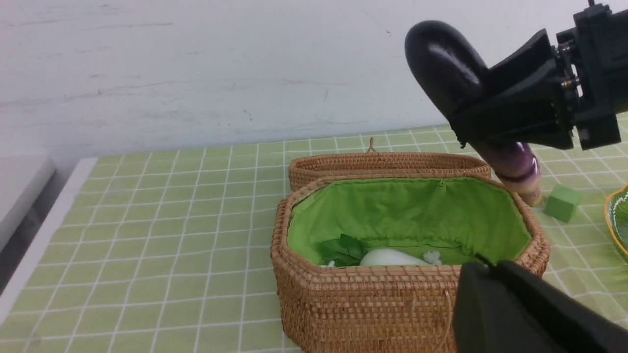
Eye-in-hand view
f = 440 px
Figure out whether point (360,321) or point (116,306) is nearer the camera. Point (360,321)
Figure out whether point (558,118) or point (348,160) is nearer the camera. Point (558,118)
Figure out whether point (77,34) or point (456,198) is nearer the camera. Point (456,198)
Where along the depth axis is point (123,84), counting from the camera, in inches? 28.7 inches
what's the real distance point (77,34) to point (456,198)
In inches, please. 23.6 inches
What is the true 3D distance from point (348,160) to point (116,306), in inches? 14.1 inches
